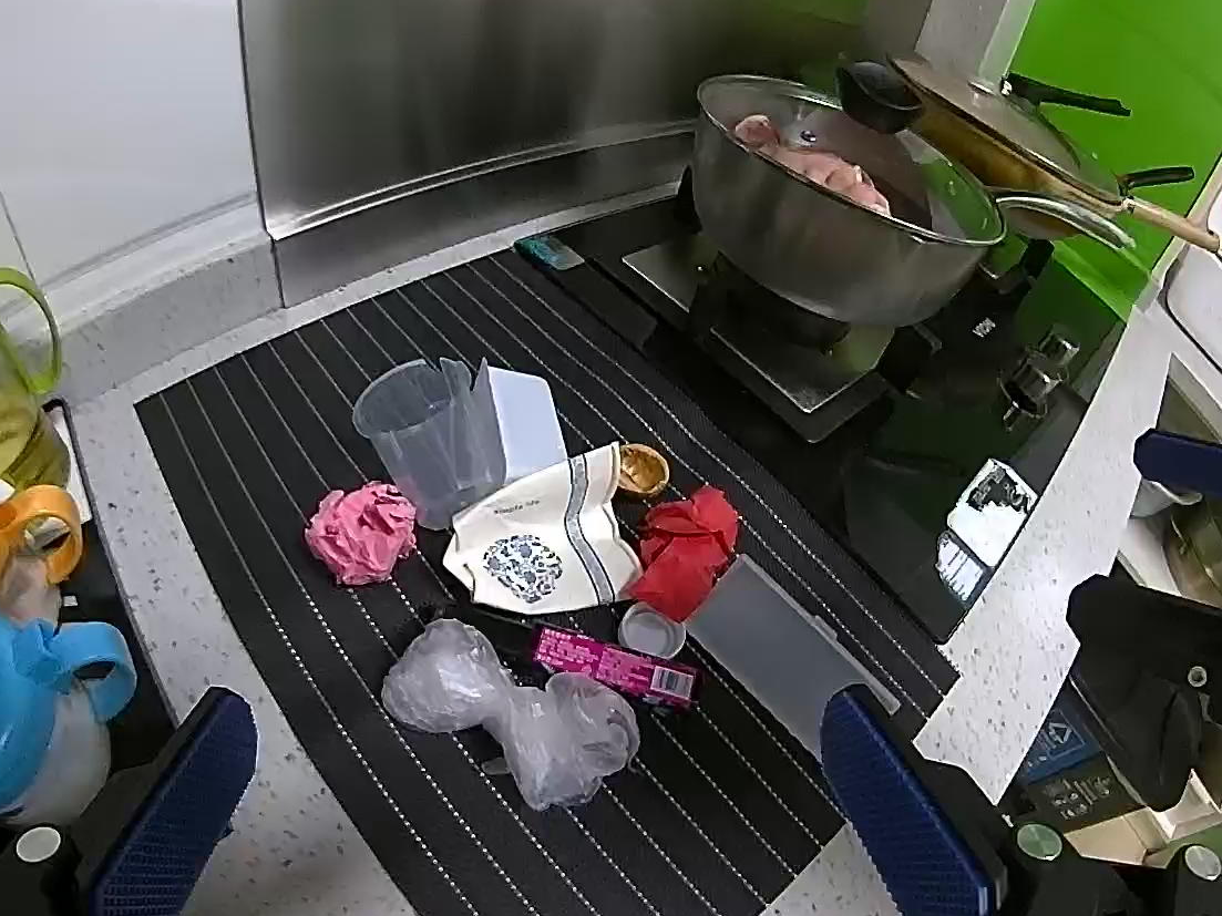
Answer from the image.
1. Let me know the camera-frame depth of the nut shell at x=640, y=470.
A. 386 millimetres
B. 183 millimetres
A
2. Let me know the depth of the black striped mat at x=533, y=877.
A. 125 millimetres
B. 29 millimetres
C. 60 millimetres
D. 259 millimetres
D
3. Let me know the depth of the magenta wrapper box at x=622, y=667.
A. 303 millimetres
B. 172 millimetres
A
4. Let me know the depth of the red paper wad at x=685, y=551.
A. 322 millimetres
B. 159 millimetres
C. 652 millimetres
A
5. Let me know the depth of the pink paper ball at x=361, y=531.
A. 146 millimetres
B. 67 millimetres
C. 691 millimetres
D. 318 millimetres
D
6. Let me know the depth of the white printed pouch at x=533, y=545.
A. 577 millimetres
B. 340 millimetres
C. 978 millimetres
B
